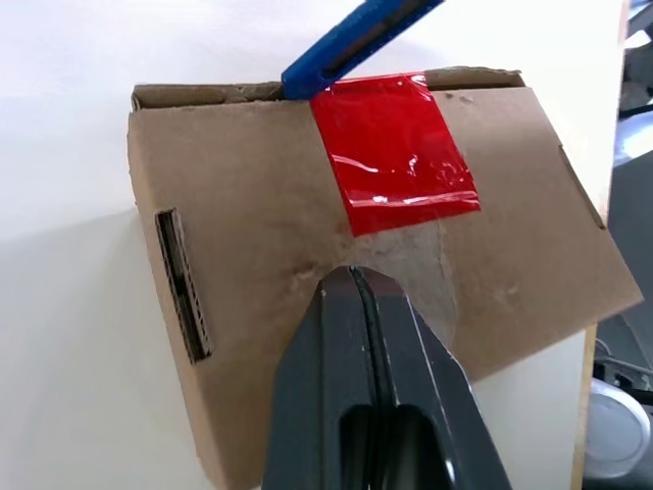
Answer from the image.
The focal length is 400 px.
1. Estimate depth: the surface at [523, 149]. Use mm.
144 millimetres
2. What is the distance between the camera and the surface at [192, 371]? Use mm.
83 millimetres
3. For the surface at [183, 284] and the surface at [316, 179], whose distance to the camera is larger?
the surface at [316, 179]
